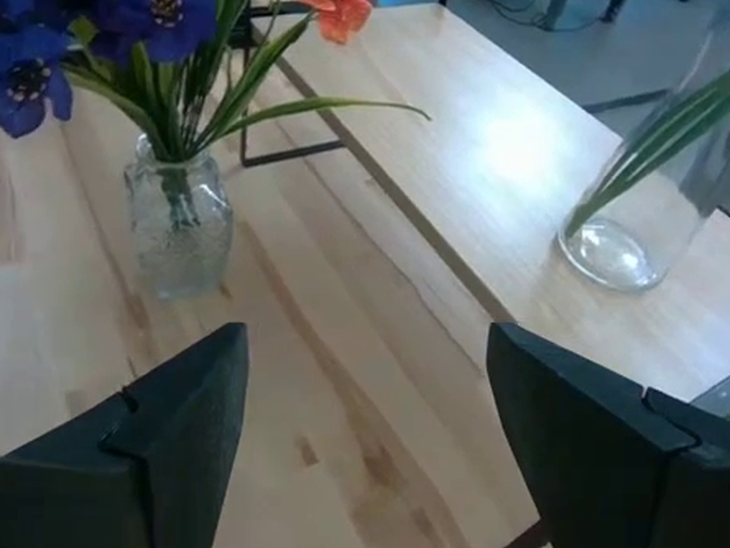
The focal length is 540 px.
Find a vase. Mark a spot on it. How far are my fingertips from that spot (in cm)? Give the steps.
Where the fingertips would meet: pixel (381, 350), depth ≈ 10.9 cm
Vase: pixel (181, 221), depth ≈ 34.4 cm
Forward = object depth - fingertip depth = 34.4 - 10.9 = 23.5 cm
Right of the fingertips ≈ -10.6 cm
Down from the fingertips ≈ -4.3 cm
Distance = sqrt(forward^2 + right^2 + down^2) = sqrt(23.5^2 + (-10.6)^2 + (-4.3)^2) = 26.1 cm
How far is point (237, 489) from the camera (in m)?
0.32
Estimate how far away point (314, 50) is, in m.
0.41
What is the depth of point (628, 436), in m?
0.06
